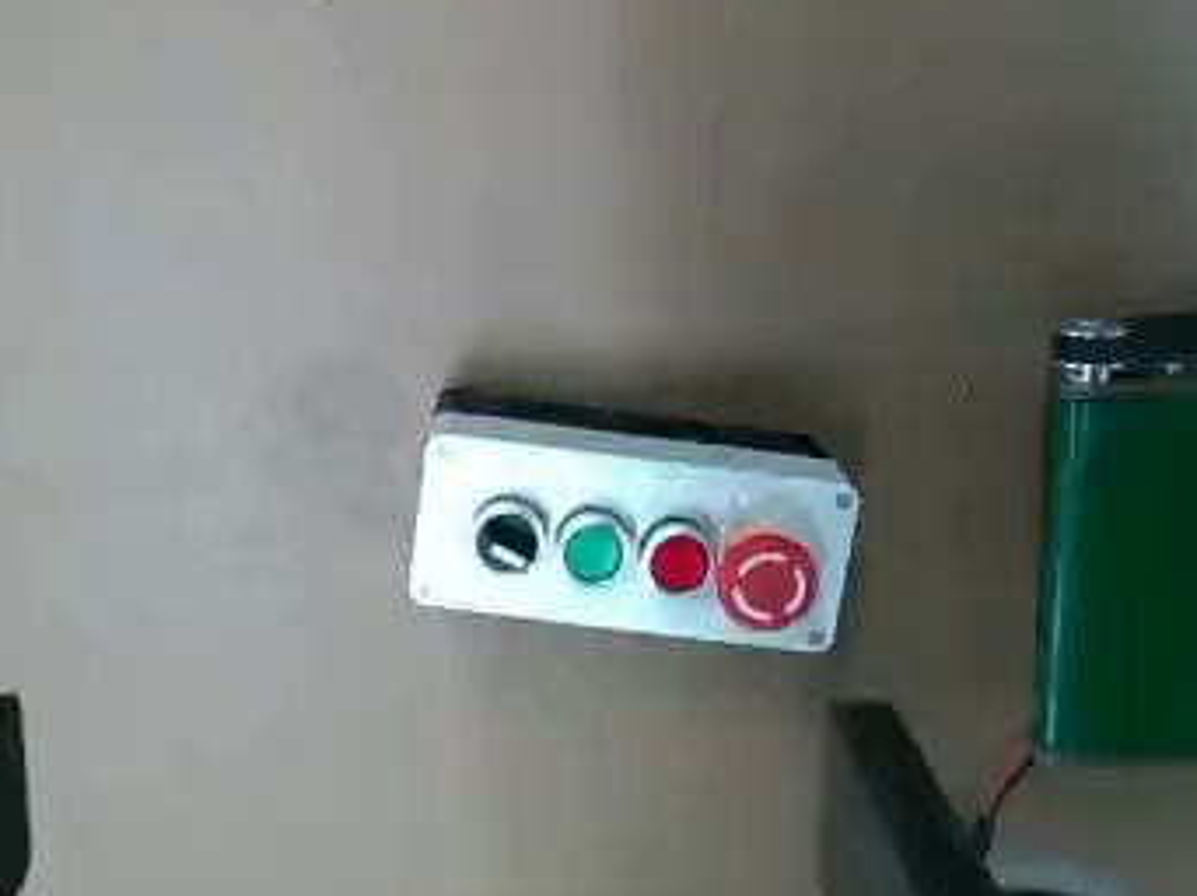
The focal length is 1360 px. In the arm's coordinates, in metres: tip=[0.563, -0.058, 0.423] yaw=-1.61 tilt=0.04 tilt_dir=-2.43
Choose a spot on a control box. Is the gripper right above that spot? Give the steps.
Control box: pixel (635, 523)
Spot straight below the gripper: (475, 244)
Offset right in the image ≈ 0.062 m
Offset up in the image ≈ -0.101 m
Image right, in the arm's axes = (cos(yaw), sin(yaw)) = (cos(-1.61), sin(-1.61)) = (-0.039, -0.999)
Image up, in the arm's axes = (-sin(yaw), cos(yaw)) = (0.999, -0.039)
Move = offset right × image right + offset up × image up = 0.062 × (-0.039, -0.999) + (-0.101) × (0.999, -0.039) = (-0.103, -0.058) m
New position = tip + move = (0.563, -0.058) + (-0.103, -0.058) = (0.460, -0.116) m
Length of the move = √((-0.103)² + (-0.058)²) = 0.118 m
Lined up (within 0.02 m)? 0.118 ≥ 0.02, so no
